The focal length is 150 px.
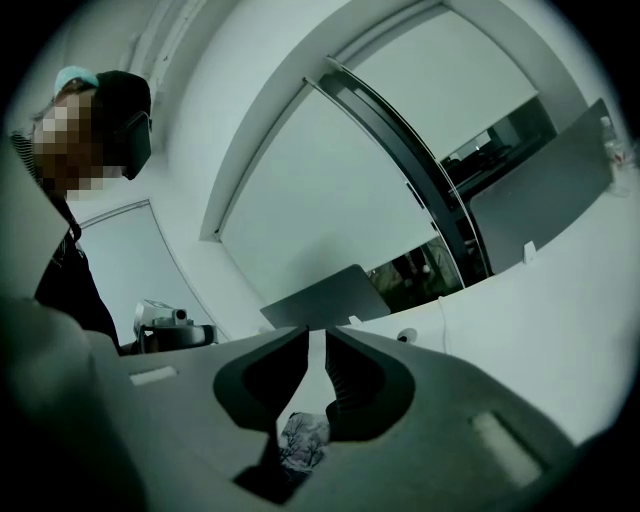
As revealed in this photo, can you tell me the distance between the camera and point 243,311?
113.9cm

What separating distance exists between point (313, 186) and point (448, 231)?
1.949 ft

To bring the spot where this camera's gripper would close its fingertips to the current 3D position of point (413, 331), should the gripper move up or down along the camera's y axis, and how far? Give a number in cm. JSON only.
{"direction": "down", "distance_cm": 18.7}

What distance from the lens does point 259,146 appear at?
2.296ft

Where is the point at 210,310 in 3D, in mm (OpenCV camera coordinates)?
(-825, 434, 973)

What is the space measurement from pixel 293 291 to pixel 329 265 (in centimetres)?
37.4

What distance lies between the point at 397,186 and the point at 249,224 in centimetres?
88.2

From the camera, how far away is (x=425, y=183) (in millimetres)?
461

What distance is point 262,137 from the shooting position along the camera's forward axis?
2.171ft

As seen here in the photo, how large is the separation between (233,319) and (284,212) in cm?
93.9

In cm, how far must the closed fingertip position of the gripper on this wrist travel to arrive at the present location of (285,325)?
89.9

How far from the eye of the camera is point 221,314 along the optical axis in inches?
40.00

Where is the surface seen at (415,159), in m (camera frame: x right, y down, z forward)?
(0.363, -0.353, 0.450)

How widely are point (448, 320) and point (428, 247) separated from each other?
42.80 inches

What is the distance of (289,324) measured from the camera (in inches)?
33.75

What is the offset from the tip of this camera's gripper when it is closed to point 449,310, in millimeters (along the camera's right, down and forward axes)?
(400, 116, 244)

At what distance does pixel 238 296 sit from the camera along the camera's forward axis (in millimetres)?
1169

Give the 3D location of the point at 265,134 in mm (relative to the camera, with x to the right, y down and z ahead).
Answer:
(-279, -635, 652)

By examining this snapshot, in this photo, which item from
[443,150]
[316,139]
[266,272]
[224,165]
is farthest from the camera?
[266,272]

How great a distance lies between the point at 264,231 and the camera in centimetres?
90.4

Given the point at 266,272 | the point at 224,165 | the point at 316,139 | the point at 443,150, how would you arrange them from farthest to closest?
the point at 266,272
the point at 224,165
the point at 316,139
the point at 443,150

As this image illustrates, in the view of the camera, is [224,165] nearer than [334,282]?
No

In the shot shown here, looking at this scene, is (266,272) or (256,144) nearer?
(256,144)

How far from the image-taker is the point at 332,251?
28.70 inches

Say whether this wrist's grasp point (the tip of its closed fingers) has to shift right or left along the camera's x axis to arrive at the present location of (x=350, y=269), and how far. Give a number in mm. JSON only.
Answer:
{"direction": "right", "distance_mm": 116}

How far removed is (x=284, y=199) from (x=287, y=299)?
0.512m
